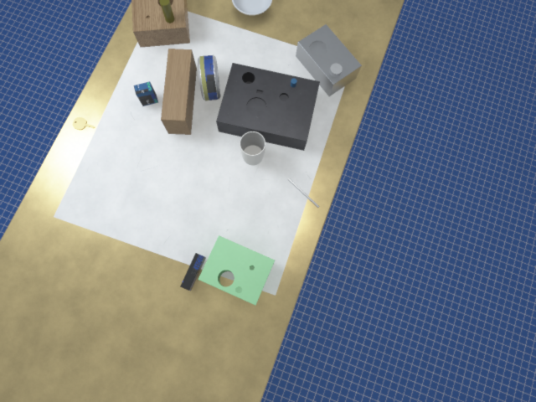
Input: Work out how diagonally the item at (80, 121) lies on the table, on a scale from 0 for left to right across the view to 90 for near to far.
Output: 15°
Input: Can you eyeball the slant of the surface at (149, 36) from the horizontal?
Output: 90°
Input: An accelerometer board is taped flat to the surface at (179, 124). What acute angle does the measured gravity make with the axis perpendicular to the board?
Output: 89°
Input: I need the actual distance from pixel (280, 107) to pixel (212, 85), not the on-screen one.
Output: 14 cm
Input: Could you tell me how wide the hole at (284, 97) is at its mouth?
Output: 2 cm
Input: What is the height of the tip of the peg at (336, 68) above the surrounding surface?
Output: 1 cm
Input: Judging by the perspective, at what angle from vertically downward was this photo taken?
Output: 13°
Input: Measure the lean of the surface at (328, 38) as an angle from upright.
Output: 90°
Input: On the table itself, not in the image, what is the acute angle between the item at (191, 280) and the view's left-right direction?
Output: 67°
